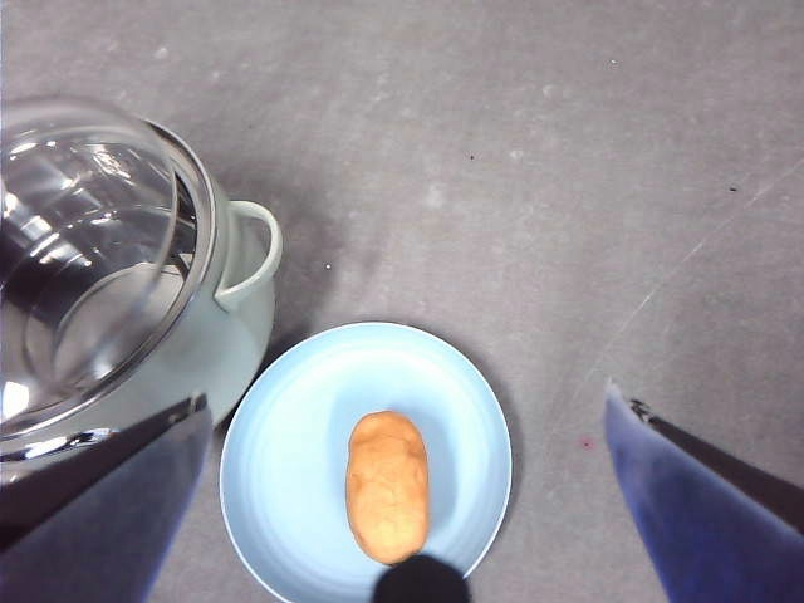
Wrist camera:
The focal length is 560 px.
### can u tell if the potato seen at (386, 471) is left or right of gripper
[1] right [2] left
[2] left

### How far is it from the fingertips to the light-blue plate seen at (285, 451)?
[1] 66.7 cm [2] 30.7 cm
[2] 30.7 cm

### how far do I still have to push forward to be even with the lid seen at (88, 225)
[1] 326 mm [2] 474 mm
[1] 326 mm

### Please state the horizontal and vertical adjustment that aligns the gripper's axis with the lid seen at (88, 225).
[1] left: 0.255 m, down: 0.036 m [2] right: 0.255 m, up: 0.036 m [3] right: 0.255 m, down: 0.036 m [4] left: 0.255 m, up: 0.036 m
[1] left: 0.255 m, down: 0.036 m

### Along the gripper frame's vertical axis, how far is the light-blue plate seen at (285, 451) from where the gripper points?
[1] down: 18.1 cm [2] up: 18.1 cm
[1] down: 18.1 cm

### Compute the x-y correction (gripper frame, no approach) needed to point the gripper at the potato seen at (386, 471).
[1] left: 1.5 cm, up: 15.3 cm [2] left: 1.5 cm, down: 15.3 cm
[2] left: 1.5 cm, down: 15.3 cm

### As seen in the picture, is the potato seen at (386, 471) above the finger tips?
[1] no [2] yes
[1] no

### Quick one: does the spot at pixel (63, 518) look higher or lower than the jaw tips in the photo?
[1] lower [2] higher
[1] lower

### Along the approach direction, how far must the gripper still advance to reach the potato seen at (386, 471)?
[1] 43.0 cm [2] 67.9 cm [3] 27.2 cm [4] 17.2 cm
[4] 17.2 cm

